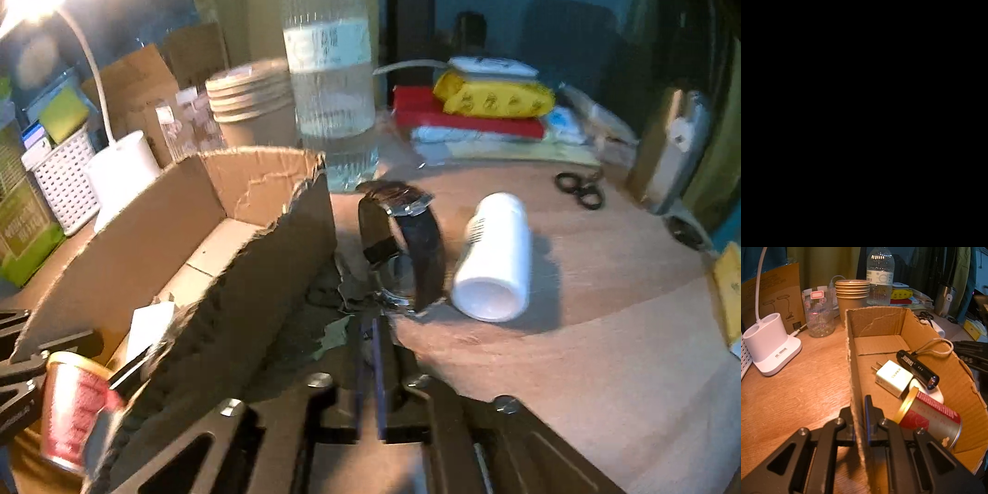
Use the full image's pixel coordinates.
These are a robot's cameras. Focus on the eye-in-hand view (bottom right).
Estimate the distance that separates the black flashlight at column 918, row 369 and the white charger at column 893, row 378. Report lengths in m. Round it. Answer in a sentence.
The real-world distance between the black flashlight at column 918, row 369 and the white charger at column 893, row 378 is approximately 0.04 m.
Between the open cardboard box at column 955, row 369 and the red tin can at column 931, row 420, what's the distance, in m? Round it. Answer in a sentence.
In the real scene, the open cardboard box at column 955, row 369 and the red tin can at column 931, row 420 are separated by 0.08 m, point to point.
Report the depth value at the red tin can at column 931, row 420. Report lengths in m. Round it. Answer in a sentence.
The red tin can at column 931, row 420 appears at a camera distance of 0.08 m.
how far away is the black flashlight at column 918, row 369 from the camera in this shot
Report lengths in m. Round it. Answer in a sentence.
Relative to the camera, the black flashlight at column 918, row 369 sits at a depth of 0.14 m.
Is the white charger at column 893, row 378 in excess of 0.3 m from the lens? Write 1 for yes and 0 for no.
0
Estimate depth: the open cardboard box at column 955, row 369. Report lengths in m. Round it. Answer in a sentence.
In this image, the depth of the open cardboard box at column 955, row 369 is roughly 0.12 m.
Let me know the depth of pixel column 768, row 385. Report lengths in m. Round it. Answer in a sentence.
The scene depth at pixel column 768, row 385 is 0.14 m.
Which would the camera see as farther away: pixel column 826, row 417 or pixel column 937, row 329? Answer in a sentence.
From the camera's viewpoint, the farther of pixel column 826, row 417 and pixel column 937, row 329 is pixel column 937, row 329.
